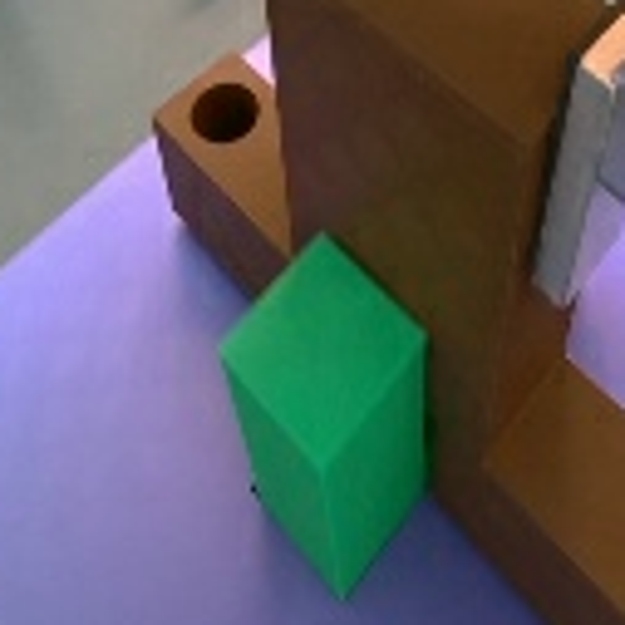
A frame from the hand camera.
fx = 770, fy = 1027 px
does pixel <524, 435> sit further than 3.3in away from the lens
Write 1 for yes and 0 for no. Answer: 1
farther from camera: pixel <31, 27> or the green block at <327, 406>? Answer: Pixel <31, 27>
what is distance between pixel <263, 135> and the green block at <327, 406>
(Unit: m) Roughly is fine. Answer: 0.09m
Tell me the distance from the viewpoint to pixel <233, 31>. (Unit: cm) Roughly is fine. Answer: 37cm
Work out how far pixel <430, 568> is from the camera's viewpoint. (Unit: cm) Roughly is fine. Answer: 19cm
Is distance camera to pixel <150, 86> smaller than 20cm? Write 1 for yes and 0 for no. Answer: 0
